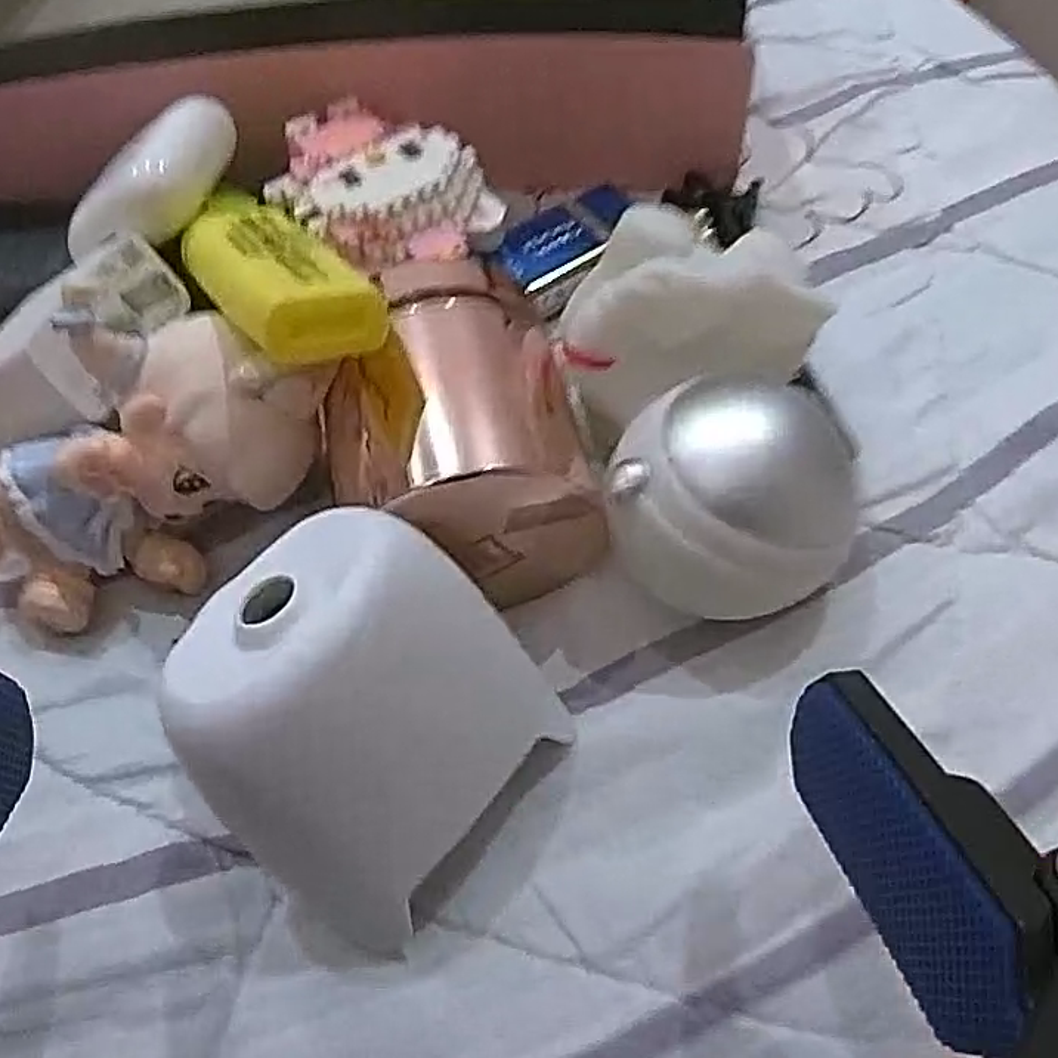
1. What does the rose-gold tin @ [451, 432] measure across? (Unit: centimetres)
4.3cm
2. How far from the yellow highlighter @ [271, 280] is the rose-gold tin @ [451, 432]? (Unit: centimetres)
4.0cm
